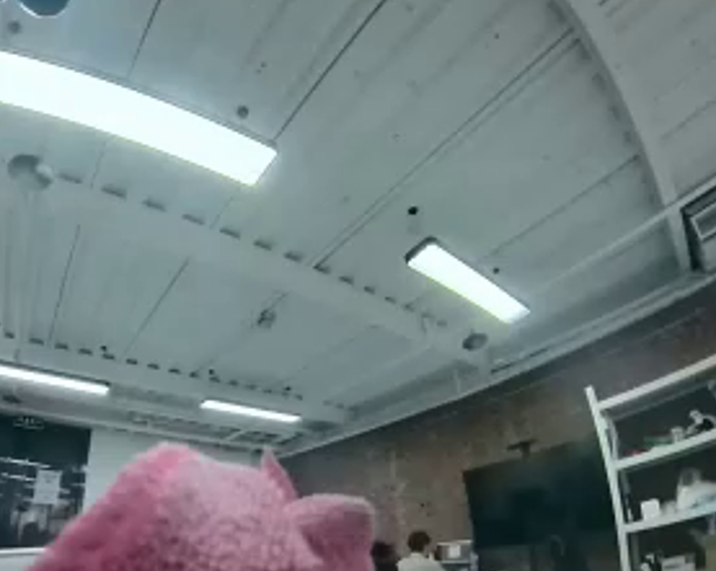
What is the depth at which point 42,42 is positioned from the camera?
1192 millimetres

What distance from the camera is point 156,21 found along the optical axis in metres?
1.34

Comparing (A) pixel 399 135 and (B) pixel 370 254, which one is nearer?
(A) pixel 399 135

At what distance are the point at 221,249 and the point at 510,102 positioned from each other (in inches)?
69.59

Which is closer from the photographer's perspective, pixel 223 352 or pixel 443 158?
pixel 443 158

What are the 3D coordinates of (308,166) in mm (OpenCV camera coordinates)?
(-240, -641, 2143)

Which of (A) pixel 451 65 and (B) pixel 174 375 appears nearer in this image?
(A) pixel 451 65

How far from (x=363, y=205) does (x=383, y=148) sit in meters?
0.40

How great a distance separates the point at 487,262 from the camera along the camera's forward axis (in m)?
3.15

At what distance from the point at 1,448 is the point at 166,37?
15.296ft

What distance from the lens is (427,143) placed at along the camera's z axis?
2197 millimetres

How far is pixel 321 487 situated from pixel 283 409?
190.7 centimetres

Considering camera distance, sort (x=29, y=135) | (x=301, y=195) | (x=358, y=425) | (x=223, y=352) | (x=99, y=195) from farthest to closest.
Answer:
(x=358, y=425) → (x=223, y=352) → (x=301, y=195) → (x=99, y=195) → (x=29, y=135)

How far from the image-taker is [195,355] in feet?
11.73

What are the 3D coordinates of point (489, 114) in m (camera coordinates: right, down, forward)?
(0.704, -0.877, 2.118)

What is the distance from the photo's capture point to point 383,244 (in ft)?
9.12

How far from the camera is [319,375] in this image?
4.40 meters

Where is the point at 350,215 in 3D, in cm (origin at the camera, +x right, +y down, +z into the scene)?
(-4.0, -42.7, 250.5)

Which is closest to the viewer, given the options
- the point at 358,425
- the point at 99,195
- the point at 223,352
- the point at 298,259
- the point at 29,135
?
the point at 29,135

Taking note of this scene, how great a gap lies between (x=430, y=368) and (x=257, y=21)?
3884 mm

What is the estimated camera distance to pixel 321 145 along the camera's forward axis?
2.06 metres

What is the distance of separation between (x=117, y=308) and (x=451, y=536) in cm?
404.5

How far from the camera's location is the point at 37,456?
3.22 meters
